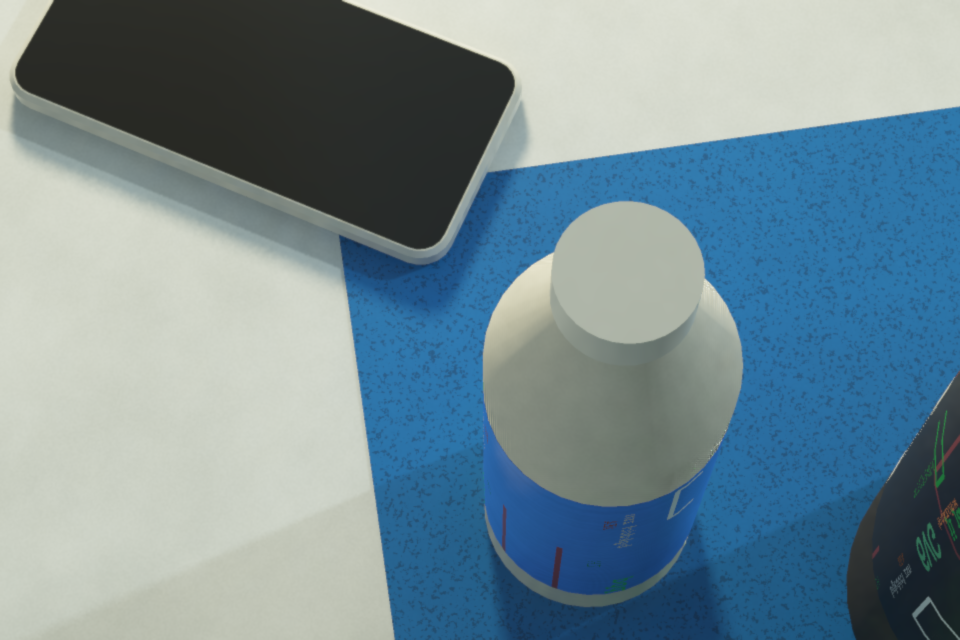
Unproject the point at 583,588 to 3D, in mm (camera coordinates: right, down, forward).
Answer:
(27, 70, 527)

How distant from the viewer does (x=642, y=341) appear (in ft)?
1.283

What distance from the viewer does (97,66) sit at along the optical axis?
59.6 centimetres

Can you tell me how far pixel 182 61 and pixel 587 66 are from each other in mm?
120

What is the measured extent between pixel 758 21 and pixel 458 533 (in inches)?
7.17

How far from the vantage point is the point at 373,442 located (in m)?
0.564

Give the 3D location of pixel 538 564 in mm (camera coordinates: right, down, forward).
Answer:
(15, 63, 519)

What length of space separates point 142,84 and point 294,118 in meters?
0.046

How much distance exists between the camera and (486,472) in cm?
50.6

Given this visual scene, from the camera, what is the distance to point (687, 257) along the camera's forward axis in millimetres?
397

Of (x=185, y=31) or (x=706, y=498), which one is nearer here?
(x=706, y=498)

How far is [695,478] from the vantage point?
45.7 cm

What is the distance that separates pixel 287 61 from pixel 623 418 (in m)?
0.219

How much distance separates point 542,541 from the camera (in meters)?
0.496

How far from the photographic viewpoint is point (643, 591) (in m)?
0.548

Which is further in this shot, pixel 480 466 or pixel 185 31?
pixel 185 31

